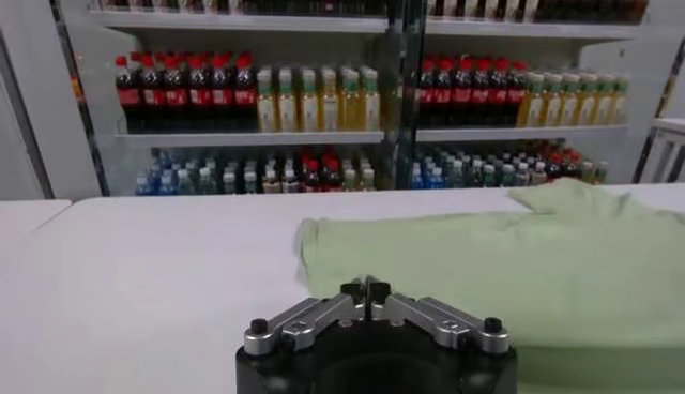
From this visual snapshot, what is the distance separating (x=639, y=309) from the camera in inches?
12.48

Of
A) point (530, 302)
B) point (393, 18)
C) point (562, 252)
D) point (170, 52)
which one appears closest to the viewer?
point (530, 302)

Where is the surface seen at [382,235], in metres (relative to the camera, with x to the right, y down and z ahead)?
(0.050, 0.040, 0.442)

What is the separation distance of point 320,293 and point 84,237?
30.6cm

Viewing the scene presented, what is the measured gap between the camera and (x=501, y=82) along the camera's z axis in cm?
126.5

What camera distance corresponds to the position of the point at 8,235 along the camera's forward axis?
424mm

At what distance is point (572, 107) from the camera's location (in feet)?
4.358

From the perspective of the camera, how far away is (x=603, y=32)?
123.4 centimetres

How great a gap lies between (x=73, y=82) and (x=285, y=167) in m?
0.676

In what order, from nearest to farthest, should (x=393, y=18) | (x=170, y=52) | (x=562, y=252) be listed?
(x=562, y=252), (x=393, y=18), (x=170, y=52)

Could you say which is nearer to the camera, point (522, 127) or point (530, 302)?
point (530, 302)

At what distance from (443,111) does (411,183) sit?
0.962 ft

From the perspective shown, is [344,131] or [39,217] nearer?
[39,217]

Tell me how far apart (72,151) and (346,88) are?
144.3 centimetres

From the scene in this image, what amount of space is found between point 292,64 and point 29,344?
129.8 centimetres

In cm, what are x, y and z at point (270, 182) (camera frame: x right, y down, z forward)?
(-25.8, -7.2, 126.0)

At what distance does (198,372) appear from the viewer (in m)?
0.261

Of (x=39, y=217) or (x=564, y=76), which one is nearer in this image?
(x=39, y=217)

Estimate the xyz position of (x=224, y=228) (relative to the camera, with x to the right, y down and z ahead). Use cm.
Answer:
(-15.2, 3.3, 45.2)

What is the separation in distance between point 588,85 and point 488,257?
1278mm

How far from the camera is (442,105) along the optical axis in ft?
4.162

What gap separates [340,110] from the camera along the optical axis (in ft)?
4.026

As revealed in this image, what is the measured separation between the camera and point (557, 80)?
4.216 feet
